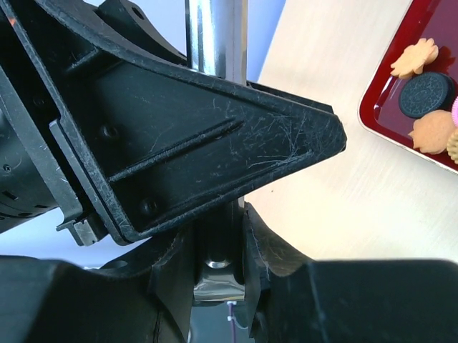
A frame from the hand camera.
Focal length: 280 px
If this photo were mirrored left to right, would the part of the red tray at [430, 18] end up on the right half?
no
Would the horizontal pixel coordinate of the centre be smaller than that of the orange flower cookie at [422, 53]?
yes
